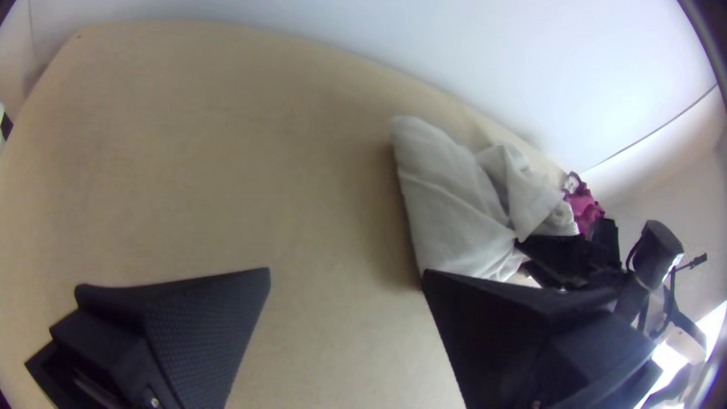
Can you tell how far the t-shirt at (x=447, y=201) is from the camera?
about 206 mm
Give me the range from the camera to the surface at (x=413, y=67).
about 433 mm
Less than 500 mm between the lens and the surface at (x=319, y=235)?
yep
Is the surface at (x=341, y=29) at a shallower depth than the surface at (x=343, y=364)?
nope
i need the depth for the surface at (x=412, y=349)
about 200 mm
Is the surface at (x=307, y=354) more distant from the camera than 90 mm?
yep
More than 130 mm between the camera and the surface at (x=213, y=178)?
yep
